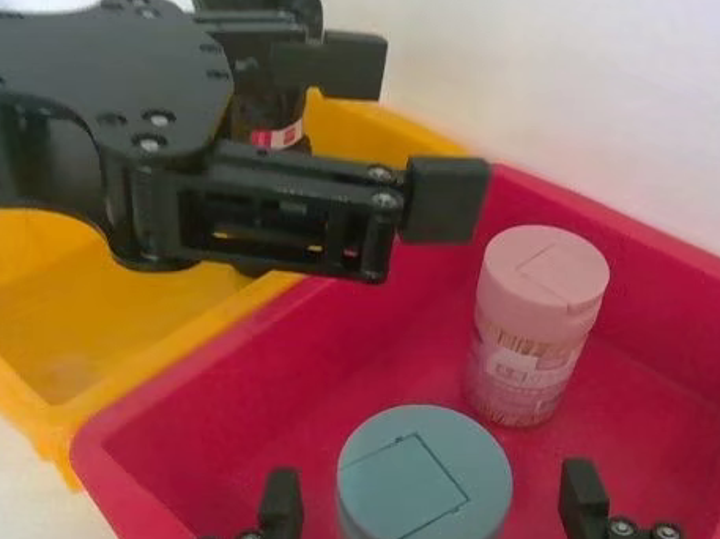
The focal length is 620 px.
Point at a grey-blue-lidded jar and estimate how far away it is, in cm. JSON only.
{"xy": [424, 494], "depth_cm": 16.9}
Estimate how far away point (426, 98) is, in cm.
34.4
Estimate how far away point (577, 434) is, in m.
0.288
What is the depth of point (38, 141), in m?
0.124
